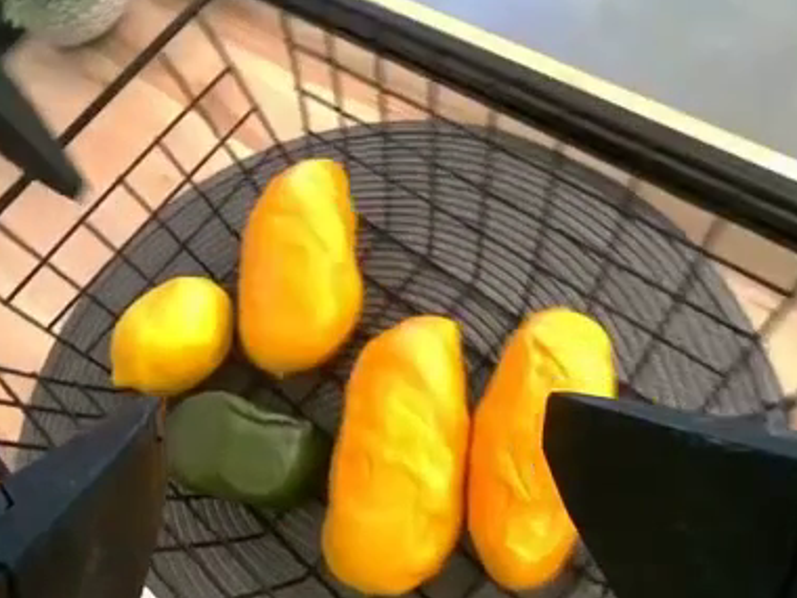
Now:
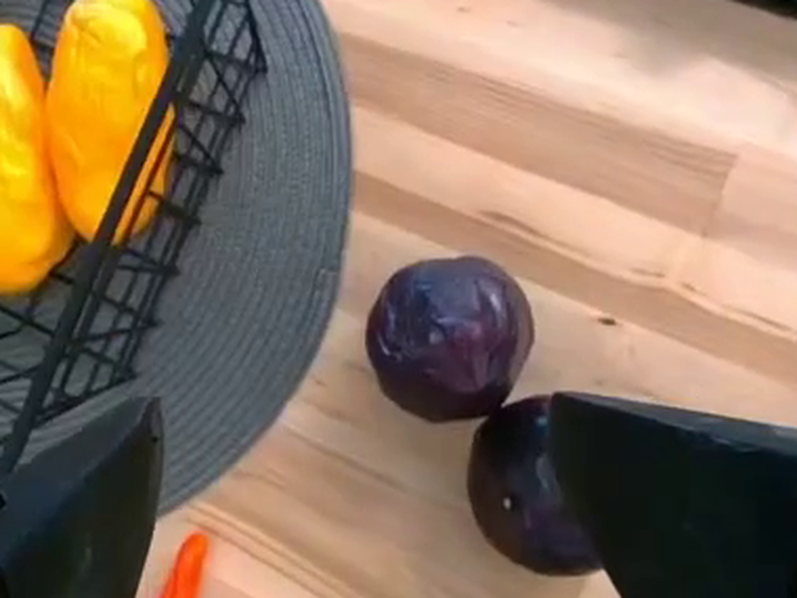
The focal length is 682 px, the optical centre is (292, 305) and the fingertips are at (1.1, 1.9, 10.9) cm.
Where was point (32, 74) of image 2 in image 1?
[462, 379]
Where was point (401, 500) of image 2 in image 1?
out of view
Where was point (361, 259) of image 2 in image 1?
out of view
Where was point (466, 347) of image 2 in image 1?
out of view
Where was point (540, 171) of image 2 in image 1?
out of view
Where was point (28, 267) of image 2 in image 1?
[406, 578]
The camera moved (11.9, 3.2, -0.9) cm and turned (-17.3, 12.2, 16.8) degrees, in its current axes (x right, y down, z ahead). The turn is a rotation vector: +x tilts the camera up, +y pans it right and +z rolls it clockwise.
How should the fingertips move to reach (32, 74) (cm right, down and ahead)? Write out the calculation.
Match in image 1: (462, 379)
Lens distortion: small
With the camera's turn undone = (462, 379) rotated by (17.3, -12.2, -16.8) degrees = (300, 143)
Shift in x = 300 - 32 = 268 px
Pixels from centre = 300 - 292 = 8 px
Depth = (focal length · move right - pixels from centre · move ahead) / shift = (682 · 11.9 - 8 · (-0.9)) / 268 = (8115.8 - (-7.2)) / 268 = 8123 / 268 = 30.3 cm
Right of the camera ≈ -11.7 cm
Down from the camera ≈ -10.4 cm
From the fingertips = (right, down, depth) - fingertips = (-11.7, -10.4, 30.3) - (1.1, 1.9, 10.9) = (-12.8, -12.3, 19.4) cm
Is that point where the fingertips would close? no
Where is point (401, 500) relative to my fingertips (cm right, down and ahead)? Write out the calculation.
Match in image 1: out of view, so can't triangulate
Depth by eye ≈ 30.1 cm
Right of the camera = (x - centre x) · depth / focal length = (401 - 292) · 30.1 / 682 = 4.8 cm
Down from the camera = (y - centre y) · depth / focal length = (500 - 305) · 30.1 / 682 = 8.6 cm
From the fingertips = (right, down, depth) - fingertips = (4.8, 8.6, 30.1) - (1.1, 1.9, 10.9) = (3.7, 6.7, 19.2) cm
Is that point where the fingertips would close? no
